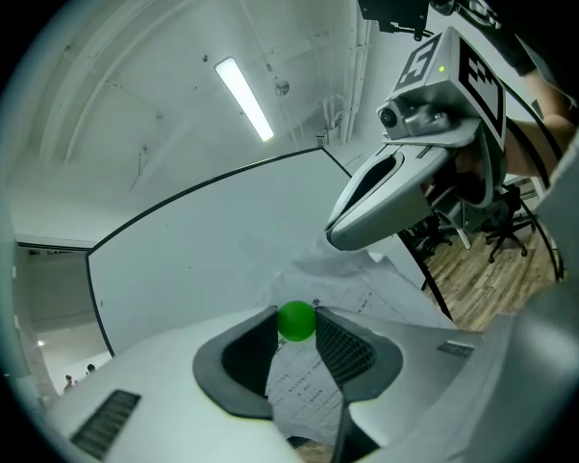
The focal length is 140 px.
more distant: pixel [285, 325] or pixel [398, 177]: pixel [285, 325]
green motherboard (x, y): Not in view
green ball magnet pixel: [296, 321]
estimated depth of pixel [428, 202] (inches): 3
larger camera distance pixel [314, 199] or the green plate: Not in view
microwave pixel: Can't see any microwave
